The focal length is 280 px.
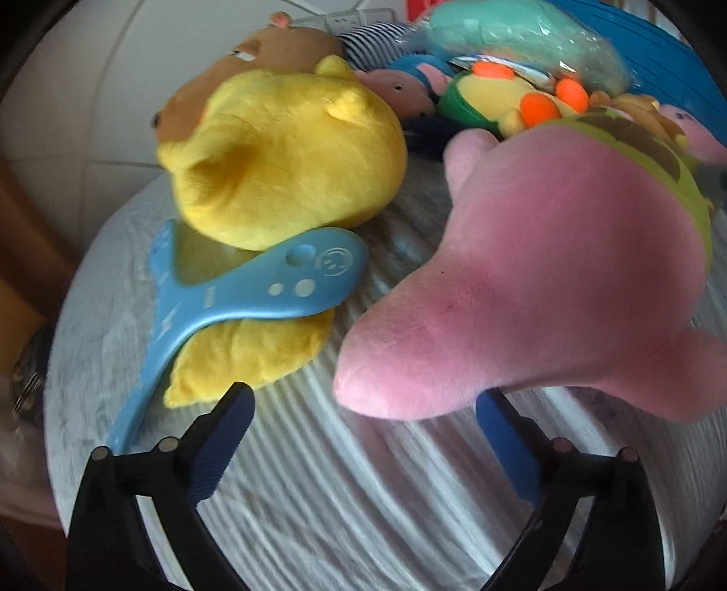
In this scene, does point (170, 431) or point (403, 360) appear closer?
point (403, 360)

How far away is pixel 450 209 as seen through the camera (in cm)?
20.3

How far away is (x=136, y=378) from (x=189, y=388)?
0.100m

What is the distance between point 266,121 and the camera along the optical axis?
0.114 meters

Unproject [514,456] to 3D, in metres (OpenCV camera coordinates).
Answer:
(0.049, 0.048, 0.072)

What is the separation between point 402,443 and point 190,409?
0.137 m

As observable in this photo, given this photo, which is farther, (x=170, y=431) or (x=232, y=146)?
(x=170, y=431)

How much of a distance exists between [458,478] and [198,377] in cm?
14.8

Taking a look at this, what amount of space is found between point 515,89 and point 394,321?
0.861ft

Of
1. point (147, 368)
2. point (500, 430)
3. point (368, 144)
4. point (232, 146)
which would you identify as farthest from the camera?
point (147, 368)

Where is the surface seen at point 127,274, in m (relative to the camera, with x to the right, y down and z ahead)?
(-0.269, -0.038, 0.235)

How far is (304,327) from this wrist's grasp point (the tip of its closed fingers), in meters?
0.039

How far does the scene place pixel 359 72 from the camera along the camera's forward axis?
244mm

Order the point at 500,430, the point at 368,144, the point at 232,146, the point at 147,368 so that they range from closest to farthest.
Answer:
the point at 500,430 < the point at 232,146 < the point at 368,144 < the point at 147,368

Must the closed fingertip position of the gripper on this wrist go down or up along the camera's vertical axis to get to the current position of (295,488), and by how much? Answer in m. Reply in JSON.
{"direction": "down", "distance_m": 0.063}

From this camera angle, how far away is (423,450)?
12.8 cm

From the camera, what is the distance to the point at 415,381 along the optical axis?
10.0 centimetres

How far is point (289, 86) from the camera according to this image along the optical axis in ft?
0.392

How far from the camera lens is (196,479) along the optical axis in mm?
59

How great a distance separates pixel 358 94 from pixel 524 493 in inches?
7.22

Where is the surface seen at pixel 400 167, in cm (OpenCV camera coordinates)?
(2.3, -8.4, 15.3)

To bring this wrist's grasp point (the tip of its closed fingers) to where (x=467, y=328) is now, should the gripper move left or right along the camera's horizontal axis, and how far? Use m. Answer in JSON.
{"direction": "right", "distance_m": 0.039}

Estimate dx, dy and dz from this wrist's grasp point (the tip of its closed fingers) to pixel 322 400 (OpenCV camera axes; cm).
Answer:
(-2.2, 1.7, 1.8)

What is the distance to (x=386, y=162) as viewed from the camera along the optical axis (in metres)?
0.144

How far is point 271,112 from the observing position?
0.372 ft

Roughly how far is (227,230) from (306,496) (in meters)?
0.146

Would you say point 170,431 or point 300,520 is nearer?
point 300,520
